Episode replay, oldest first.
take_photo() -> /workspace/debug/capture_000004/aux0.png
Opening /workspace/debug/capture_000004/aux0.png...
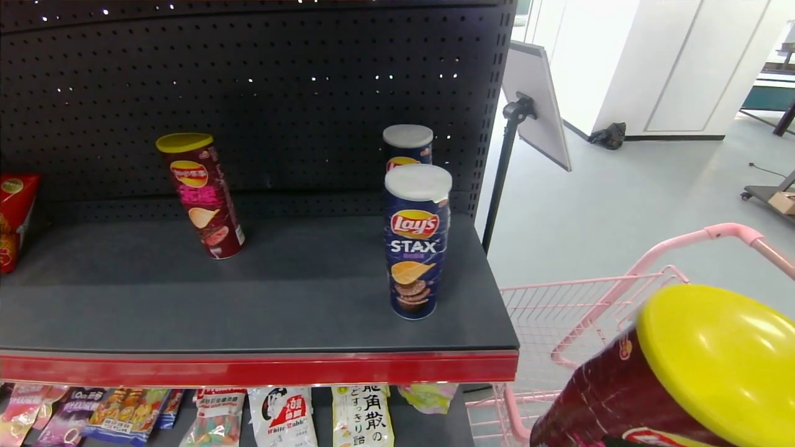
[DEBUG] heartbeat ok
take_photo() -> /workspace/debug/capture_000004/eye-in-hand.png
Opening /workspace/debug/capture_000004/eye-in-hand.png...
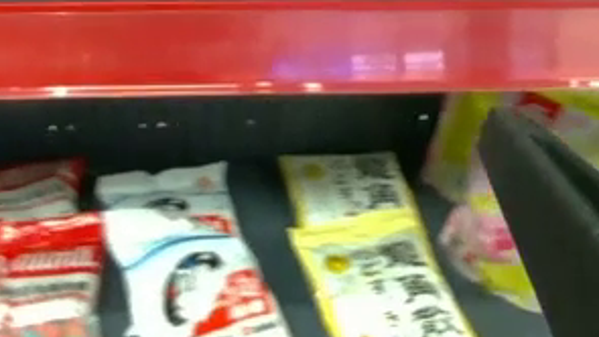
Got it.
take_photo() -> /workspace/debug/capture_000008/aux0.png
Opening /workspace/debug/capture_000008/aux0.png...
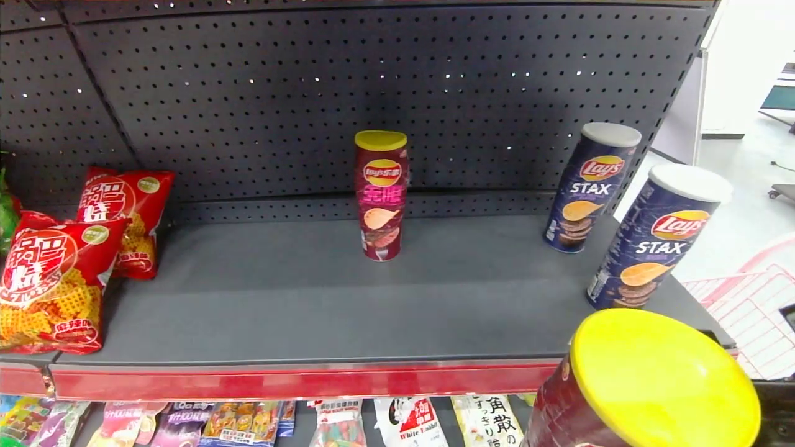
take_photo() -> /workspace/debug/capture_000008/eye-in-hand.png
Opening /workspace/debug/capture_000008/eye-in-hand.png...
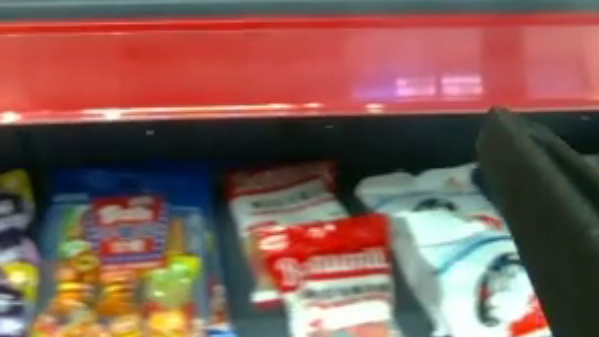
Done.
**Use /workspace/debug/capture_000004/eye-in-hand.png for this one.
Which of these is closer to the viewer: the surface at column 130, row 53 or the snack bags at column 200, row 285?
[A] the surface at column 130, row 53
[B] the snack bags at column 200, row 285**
A

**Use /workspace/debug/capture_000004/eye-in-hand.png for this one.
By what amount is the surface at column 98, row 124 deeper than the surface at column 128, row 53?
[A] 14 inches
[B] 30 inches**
A

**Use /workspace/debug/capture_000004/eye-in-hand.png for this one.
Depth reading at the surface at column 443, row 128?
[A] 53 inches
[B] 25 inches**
B

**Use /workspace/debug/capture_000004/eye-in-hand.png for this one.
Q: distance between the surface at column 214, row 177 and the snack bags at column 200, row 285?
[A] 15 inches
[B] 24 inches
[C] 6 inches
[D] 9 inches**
C

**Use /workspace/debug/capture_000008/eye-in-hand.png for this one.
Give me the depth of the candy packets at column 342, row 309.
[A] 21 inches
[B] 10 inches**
A

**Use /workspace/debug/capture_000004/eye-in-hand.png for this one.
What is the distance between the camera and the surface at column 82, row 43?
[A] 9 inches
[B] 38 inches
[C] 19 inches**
A

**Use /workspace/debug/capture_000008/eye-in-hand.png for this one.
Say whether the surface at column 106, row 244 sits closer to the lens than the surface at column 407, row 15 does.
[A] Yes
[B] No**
B

